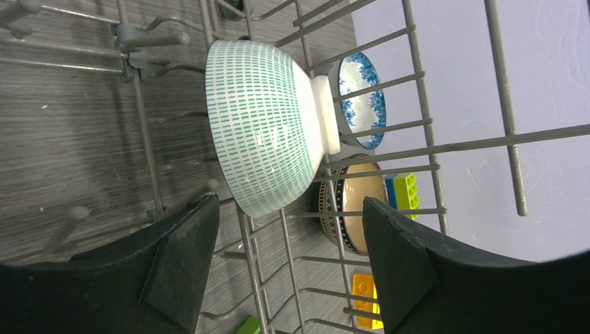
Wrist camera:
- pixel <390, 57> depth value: 18.8 in
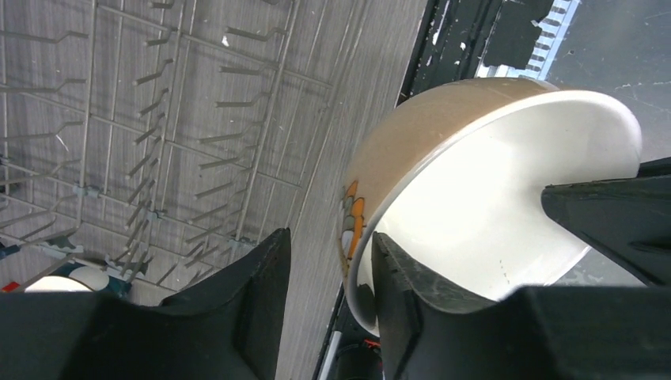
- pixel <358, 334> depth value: 18.5 in
